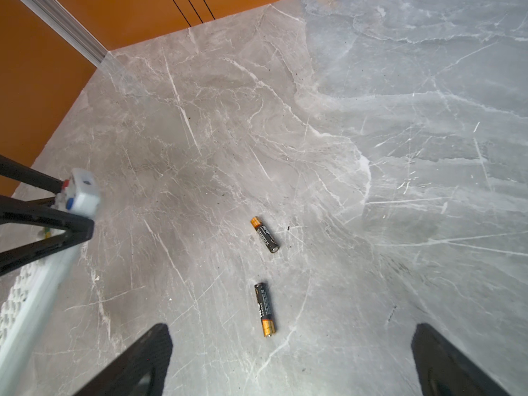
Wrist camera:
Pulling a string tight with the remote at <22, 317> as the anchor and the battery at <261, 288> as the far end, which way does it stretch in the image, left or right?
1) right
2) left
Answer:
1
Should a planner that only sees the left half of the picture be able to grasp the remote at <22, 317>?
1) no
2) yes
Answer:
2
